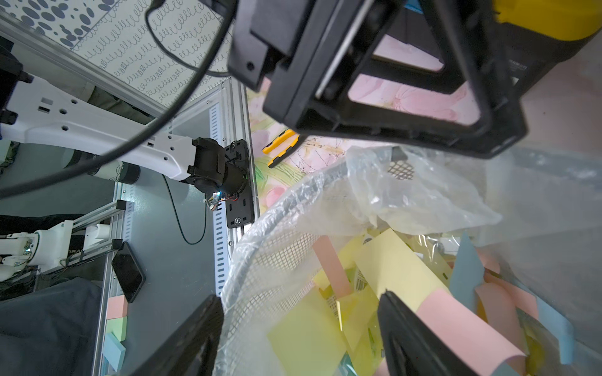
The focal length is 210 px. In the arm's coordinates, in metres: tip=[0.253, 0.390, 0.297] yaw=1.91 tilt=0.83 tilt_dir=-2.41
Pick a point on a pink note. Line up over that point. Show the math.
Pink note: pixel (481, 347)
Where the gripper would land: (348, 276)
Error right in the image ≈ 0.083 m
Error up in the image ≈ -0.028 m
Image right, in the arm's axes = (cos(yaw), sin(yaw)) = (cos(1.91), sin(1.91)) = (-0.333, 0.943)
Image up, in the arm's axes = (-sin(yaw), cos(yaw)) = (-0.943, -0.333)
Move = error right × image right + error up × image up = 0.083 × (-0.333, 0.943) + (-0.028) × (-0.943, -0.333) = (-0.001, 0.088) m
Goal = tip + move = (0.253, 0.390) + (-0.001, 0.088) = (0.252, 0.478) m
Distance to move = √((-0.001)² + 0.088²) = 0.088 m
Lined up before moving (within 0.02 m)? 0.088 ≥ 0.02, so no
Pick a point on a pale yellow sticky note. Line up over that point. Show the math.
Pale yellow sticky note: pixel (392, 268)
Where the gripper would land: (348, 276)
Error right in the image ≈ 0.039 m
Error up in the image ≈ 0.008 m
Image right, in the arm's axes = (cos(yaw), sin(yaw)) = (cos(1.91), sin(1.91)) = (-0.333, 0.943)
Image up, in the arm's axes = (-sin(yaw), cos(yaw)) = (-0.943, -0.333)
Move = error right × image right + error up × image up = 0.039 × (-0.333, 0.943) + 0.008 × (-0.943, -0.333) = (-0.021, 0.034) m
Goal = tip + move = (0.253, 0.390) + (-0.021, 0.034) = (0.232, 0.424) m
Distance to move = √((-0.021)² + 0.034²) = 0.040 m
Lined up before moving (within 0.02 m)? 0.040 ≥ 0.02, so no
